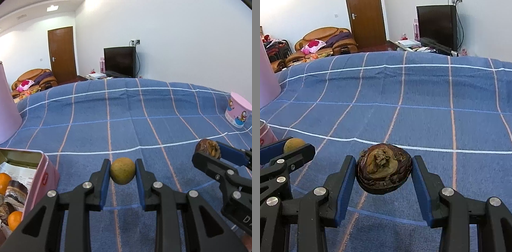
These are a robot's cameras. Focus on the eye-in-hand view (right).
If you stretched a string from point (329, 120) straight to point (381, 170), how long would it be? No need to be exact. Approximately 190 millimeters.
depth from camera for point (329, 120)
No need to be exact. 269 millimeters or so.
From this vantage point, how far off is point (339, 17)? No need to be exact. Looks like 3308 millimeters.
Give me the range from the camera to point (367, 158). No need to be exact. It's about 114 millimeters away.
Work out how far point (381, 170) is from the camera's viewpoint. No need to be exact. Estimated at 107 millimeters.
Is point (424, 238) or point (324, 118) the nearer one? Closer: point (424, 238)
